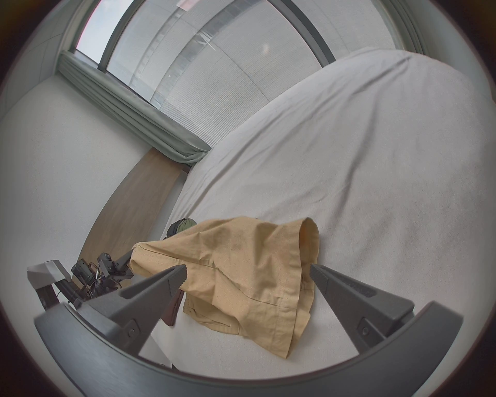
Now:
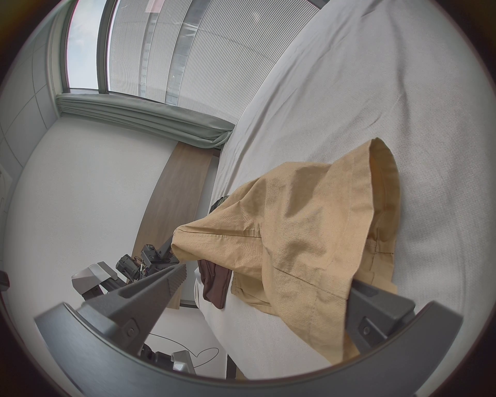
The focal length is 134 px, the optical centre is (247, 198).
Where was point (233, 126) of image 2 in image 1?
[209, 148]
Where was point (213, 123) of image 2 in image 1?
[191, 140]
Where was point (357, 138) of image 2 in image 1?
[304, 209]
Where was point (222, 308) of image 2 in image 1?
[172, 325]
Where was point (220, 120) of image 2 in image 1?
[198, 139]
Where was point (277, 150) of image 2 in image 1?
[243, 194]
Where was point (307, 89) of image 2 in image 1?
[281, 149]
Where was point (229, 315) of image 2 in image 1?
[179, 332]
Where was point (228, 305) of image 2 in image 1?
[178, 323]
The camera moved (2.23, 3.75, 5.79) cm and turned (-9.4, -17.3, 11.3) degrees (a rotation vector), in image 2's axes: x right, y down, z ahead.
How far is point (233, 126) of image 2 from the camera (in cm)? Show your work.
Same point in image 1: (209, 148)
Lens distortion: too large to triangulate
Depth by eye ≈ 122.1 cm
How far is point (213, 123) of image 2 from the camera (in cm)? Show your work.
Same point in image 1: (191, 140)
Lens distortion: too large to triangulate
Depth by eye ≈ 114.5 cm
